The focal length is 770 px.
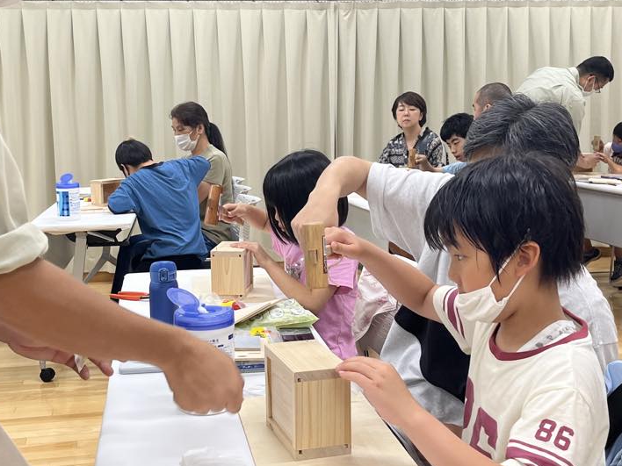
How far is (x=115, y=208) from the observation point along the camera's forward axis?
3.89 metres

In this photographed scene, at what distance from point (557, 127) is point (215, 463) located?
119 cm

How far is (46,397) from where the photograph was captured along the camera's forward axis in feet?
11.4

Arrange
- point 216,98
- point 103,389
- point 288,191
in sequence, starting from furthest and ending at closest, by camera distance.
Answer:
point 216,98
point 103,389
point 288,191

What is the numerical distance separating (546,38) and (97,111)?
3.75 m

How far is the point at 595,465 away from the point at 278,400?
1.54ft

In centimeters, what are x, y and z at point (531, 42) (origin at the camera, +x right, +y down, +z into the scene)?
(182, -160, 666)

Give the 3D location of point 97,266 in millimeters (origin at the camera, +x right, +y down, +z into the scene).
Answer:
(-1275, 202, 4523)

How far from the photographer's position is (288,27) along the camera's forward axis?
6.13 m

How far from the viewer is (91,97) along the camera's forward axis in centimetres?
584

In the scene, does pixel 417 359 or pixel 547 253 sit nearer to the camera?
pixel 547 253

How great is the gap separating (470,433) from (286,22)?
5.19 meters

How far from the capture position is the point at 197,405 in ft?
3.37

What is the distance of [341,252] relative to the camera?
65.3 inches

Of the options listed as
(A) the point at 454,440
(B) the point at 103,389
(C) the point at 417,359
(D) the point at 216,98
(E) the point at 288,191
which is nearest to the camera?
(A) the point at 454,440

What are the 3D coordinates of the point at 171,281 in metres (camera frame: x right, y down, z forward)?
(-0.34, 0.12, 1.87)

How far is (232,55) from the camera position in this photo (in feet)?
19.9

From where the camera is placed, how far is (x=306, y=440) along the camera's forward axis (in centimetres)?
118

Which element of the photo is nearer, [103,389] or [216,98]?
[103,389]

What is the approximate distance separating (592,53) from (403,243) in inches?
208

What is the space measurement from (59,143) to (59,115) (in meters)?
0.22

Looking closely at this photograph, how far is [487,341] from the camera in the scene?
1.36 metres

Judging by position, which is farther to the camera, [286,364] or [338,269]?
[338,269]
